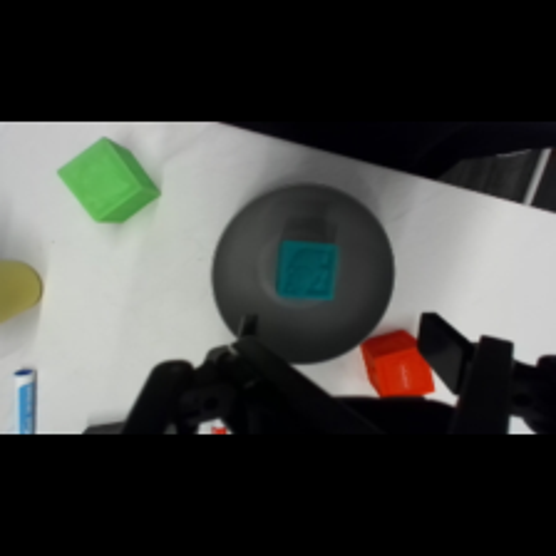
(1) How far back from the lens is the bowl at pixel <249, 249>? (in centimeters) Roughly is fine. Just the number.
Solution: 33
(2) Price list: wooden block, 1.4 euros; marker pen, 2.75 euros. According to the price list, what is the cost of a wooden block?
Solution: A wooden block costs 1.4 euros.
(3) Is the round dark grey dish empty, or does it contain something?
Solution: The dish contains a block.
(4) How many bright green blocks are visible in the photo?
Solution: There is one bright green block.
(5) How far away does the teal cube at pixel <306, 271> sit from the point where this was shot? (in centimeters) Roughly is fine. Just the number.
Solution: 29
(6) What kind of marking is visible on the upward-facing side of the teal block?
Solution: It has a faint relief design within a square border.
